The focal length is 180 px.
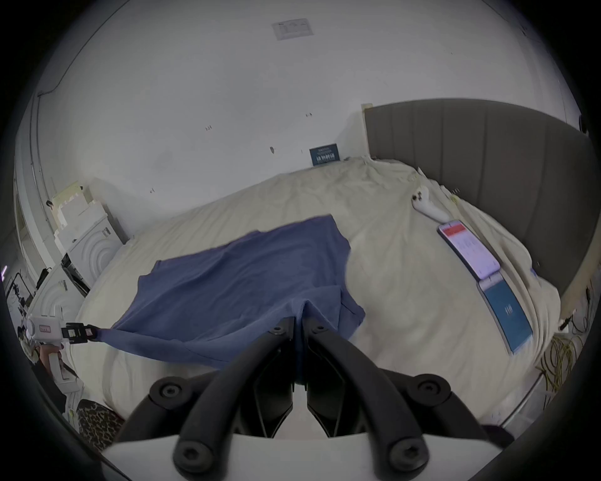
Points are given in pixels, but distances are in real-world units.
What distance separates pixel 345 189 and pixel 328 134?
2.008 feet

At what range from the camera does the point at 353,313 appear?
0.243 meters

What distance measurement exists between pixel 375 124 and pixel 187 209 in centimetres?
134.9

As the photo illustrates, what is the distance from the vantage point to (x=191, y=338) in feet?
0.860

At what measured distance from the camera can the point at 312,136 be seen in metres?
0.976

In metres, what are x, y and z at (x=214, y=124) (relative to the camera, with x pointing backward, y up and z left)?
(-0.861, 0.718, 0.530)

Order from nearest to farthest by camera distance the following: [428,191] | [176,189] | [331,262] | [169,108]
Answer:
[331,262], [428,191], [169,108], [176,189]

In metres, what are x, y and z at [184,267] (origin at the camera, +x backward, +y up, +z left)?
(-0.456, -0.080, 0.348)

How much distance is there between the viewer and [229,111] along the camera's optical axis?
83.1cm

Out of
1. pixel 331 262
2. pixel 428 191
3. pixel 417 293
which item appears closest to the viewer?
pixel 417 293

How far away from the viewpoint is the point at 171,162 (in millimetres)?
940

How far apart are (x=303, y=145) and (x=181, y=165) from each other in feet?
2.749

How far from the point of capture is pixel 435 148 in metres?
0.397

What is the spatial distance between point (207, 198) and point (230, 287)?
3.307 ft

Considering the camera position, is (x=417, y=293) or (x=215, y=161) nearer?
(x=417, y=293)

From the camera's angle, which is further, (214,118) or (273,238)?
(214,118)

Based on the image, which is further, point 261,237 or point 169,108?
point 169,108

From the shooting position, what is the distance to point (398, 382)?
47 mm

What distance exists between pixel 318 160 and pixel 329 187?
51.3 centimetres

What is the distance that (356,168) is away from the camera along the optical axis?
0.748 meters

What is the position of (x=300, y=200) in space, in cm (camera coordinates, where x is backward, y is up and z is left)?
(-62.4, 14.3, 0.2)

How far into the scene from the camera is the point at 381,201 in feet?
1.550

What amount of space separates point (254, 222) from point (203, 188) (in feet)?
2.542
